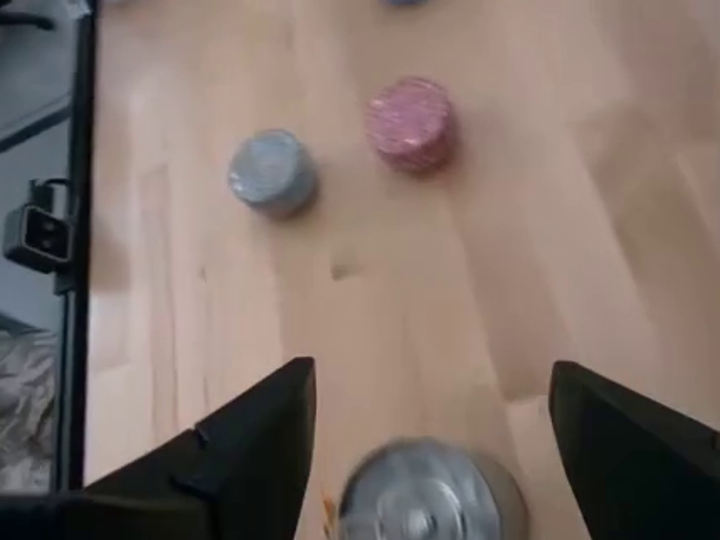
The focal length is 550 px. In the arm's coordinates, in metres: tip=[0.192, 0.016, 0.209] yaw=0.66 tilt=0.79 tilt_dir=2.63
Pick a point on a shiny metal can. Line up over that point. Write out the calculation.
Shiny metal can: at (433, 518)
Spot straight below the gripper: (553, 456)
Error right in the image ~ -0.044 m
Error up in the image ~ -0.030 m
Image right, in the arm's axes = (cos(yaw), sin(yaw)) = (cos(0.66), sin(0.66)) = (0.790, 0.613)
Image up, in the arm's axes = (-sin(yaw), cos(yaw)) = (-0.613, 0.790)
Move = error right * image right + error up * image up = -0.044 * (0.790, 0.613) + (-0.030) * (-0.613, 0.790) = (-0.016, -0.051) m
Target = tip + move = (0.192, 0.016) + (-0.016, -0.051) = (0.176, -0.035) m
Length of the move = sqrt((-0.016)**2 + (-0.051)**2) = 0.053 m
Already lined up (within 0.02 m)? 0.053 >= 0.02, so no
